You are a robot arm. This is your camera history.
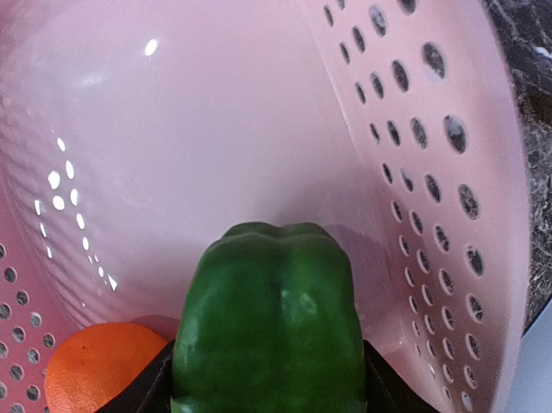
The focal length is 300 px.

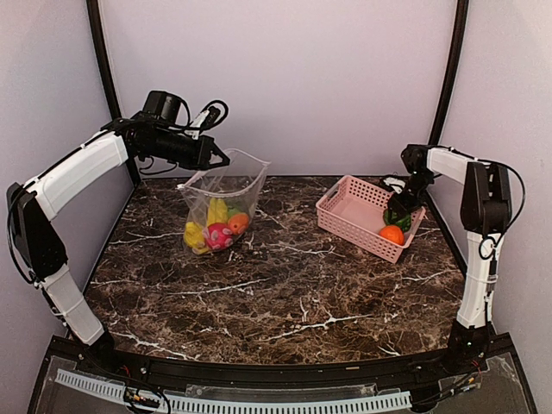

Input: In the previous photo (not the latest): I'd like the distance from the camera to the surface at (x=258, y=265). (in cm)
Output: Around 7.4 centimeters.
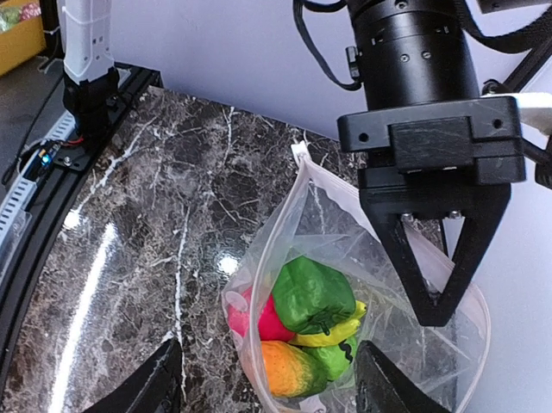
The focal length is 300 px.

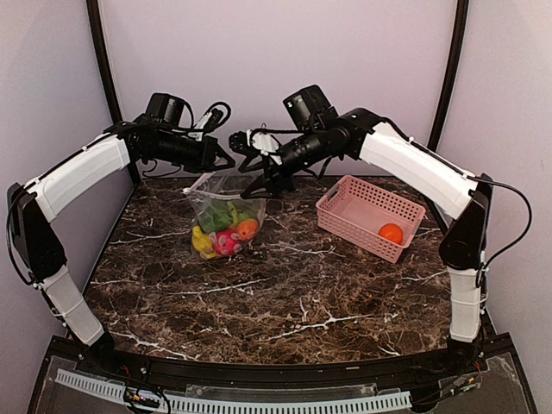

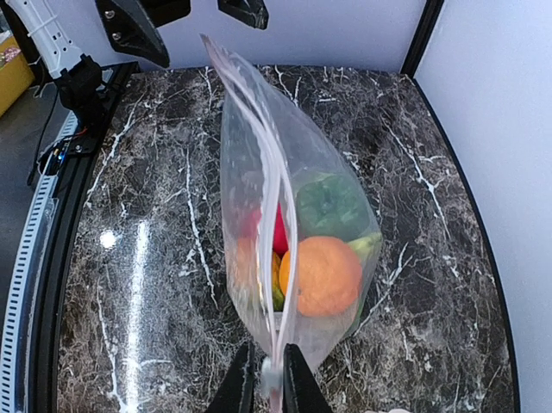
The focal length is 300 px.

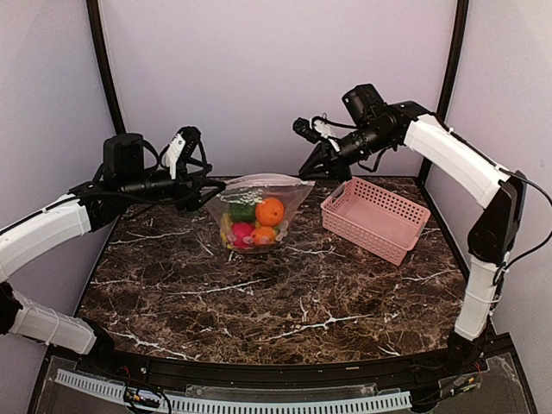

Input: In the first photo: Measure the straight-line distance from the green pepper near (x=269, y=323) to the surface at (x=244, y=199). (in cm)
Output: My estimate is 6.2 centimeters.
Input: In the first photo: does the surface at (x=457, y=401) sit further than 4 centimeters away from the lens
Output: Yep
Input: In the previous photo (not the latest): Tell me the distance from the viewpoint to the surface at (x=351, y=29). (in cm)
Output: The surface at (x=351, y=29) sits about 60.0 centimeters away.
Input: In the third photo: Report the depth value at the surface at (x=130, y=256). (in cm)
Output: Somewhere near 38.0 centimeters.
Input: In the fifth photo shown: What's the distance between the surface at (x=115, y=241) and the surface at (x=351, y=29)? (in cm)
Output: They're about 67.4 centimeters apart.
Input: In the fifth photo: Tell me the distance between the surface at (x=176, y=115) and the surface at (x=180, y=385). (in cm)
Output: That's roughly 47.5 centimeters.
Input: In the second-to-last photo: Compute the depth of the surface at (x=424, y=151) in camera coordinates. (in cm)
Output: 52.6 centimeters from the camera.
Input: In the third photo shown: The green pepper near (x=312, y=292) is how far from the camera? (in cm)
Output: About 25.9 centimeters from the camera.
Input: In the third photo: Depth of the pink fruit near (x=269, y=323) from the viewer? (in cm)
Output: It's 27.8 centimeters away.
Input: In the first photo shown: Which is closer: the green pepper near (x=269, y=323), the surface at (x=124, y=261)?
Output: The closer one is the green pepper near (x=269, y=323).
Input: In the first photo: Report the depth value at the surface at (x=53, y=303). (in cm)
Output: The surface at (x=53, y=303) sits about 14.0 centimeters away.
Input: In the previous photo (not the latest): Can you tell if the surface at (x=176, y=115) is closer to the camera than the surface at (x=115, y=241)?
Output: Nope
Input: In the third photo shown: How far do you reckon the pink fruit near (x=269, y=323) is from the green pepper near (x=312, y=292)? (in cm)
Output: It comes to 5.7 centimeters.
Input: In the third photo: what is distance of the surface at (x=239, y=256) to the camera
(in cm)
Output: Roughly 43.1 centimeters from the viewpoint.
